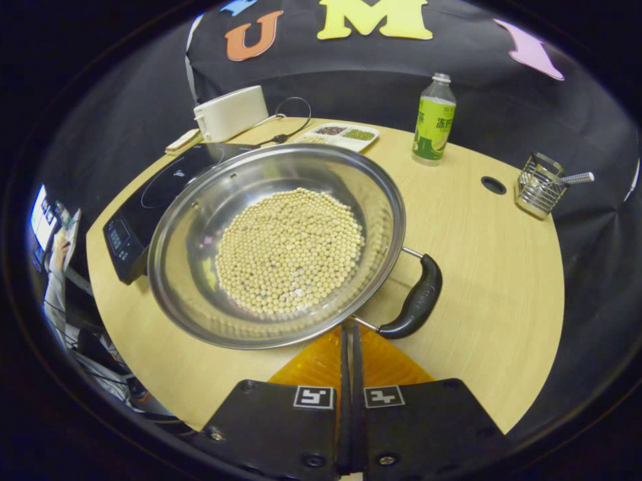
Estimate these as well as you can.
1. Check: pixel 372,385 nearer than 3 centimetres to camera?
No
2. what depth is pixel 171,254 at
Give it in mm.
201 millimetres
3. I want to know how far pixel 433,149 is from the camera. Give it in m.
0.317 metres
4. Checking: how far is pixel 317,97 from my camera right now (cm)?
57.8 centimetres
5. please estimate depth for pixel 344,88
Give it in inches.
20.1 inches
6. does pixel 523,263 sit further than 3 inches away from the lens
Yes
